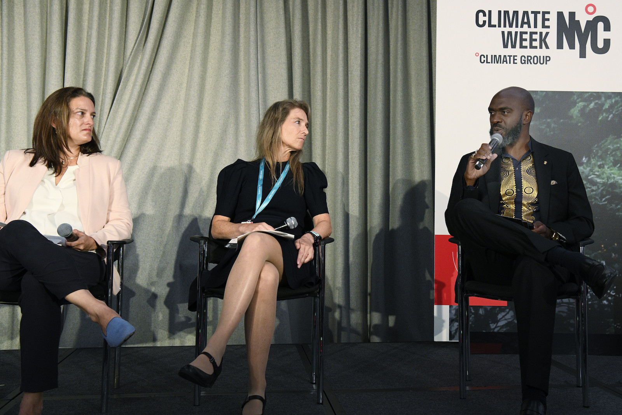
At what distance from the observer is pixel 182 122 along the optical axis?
10.6 feet

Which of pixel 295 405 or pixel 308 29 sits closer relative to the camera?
pixel 295 405

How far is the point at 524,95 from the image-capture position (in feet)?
9.39

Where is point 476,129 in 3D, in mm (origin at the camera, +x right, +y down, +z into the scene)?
(1048, -494, 3287)

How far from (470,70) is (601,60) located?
85 centimetres

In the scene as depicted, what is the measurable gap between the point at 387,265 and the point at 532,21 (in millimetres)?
1825

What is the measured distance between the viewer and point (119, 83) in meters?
3.21

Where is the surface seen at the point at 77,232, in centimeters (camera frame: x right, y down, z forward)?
(-90, 10, 200)

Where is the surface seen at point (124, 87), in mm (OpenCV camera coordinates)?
(-1133, -728, 3148)

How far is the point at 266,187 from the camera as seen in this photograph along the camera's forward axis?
7.80 feet

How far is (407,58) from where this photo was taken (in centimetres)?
335

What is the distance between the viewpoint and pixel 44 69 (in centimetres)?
316

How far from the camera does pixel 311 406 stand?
79.8 inches

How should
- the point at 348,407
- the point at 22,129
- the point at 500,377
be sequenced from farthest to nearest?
the point at 22,129
the point at 500,377
the point at 348,407

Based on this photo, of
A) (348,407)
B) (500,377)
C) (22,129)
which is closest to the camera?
(348,407)

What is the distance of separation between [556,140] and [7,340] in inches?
139

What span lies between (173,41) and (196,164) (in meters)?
0.77

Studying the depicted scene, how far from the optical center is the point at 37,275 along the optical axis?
5.86ft

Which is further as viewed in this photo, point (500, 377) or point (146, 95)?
point (146, 95)

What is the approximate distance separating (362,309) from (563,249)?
1.58 m

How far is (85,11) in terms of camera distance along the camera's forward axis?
3.18 m

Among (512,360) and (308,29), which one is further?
(308,29)

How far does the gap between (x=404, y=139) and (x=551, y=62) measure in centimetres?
106
